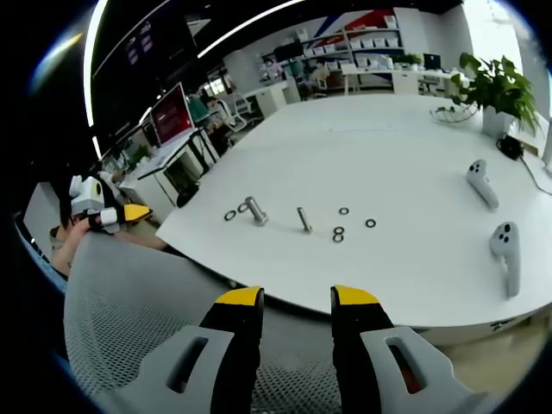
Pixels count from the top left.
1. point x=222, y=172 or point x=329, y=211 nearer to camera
point x=329, y=211
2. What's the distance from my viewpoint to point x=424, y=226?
255mm
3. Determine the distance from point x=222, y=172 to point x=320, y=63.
5208mm
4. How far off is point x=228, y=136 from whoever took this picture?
2748mm
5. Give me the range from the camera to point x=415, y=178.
337mm
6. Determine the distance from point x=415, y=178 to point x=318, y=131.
434mm
